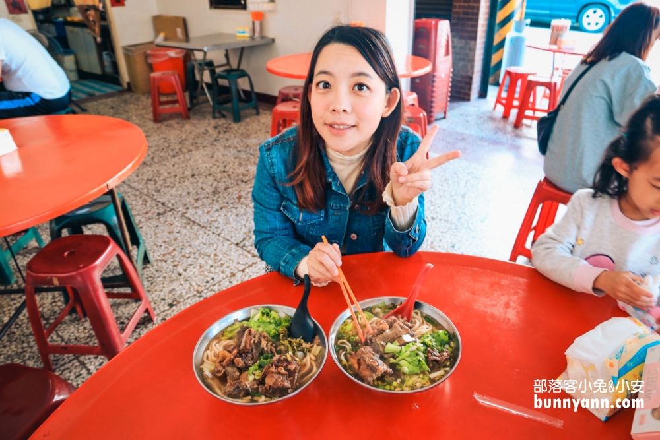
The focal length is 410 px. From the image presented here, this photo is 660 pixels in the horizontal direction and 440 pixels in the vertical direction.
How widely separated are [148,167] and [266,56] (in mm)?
2483

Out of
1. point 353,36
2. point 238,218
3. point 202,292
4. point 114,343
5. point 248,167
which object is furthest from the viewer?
point 248,167

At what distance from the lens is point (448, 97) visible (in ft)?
16.6

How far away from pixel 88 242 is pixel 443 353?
65.2 inches

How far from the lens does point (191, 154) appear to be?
4.41 meters

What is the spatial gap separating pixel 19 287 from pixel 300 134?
2.24 m

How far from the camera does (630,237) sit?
1.20m

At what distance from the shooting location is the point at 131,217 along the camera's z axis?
2.47m

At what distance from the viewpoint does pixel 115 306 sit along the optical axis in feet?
7.57

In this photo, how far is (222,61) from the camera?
243 inches

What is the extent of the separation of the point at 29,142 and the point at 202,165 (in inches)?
84.1

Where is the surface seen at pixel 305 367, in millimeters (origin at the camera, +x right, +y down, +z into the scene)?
(-47, 288, 800)

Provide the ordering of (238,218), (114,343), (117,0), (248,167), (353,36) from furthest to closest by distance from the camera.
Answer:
1. (117,0)
2. (248,167)
3. (238,218)
4. (114,343)
5. (353,36)

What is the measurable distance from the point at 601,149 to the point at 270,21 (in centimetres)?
454

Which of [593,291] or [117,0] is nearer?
[593,291]

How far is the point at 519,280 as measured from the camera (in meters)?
1.08

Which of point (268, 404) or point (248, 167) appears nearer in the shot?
point (268, 404)

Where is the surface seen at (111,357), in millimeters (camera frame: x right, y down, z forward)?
(-966, 606, 1804)

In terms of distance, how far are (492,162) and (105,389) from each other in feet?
12.5

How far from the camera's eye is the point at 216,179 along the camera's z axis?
384cm

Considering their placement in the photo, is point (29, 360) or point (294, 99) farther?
point (294, 99)

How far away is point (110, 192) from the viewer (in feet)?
6.55

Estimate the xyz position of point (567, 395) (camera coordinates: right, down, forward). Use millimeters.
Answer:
(450, 333, 774)
